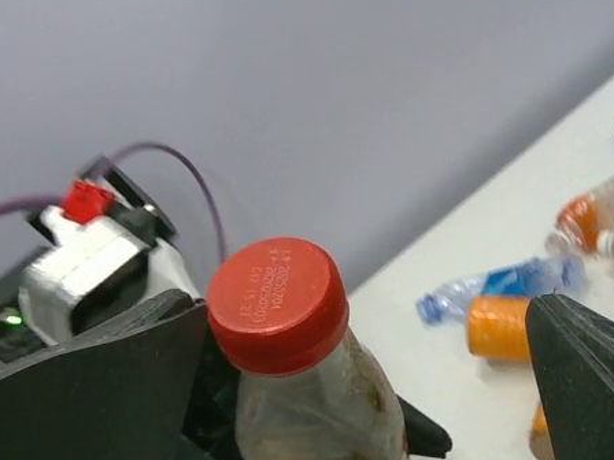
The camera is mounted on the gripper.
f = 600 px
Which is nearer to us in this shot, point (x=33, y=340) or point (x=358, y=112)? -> Point (x=33, y=340).
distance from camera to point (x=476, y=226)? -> 81.9 cm.
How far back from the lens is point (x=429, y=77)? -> 83.4 cm.
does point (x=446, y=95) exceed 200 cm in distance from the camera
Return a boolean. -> False
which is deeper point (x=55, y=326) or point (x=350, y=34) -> Point (x=350, y=34).
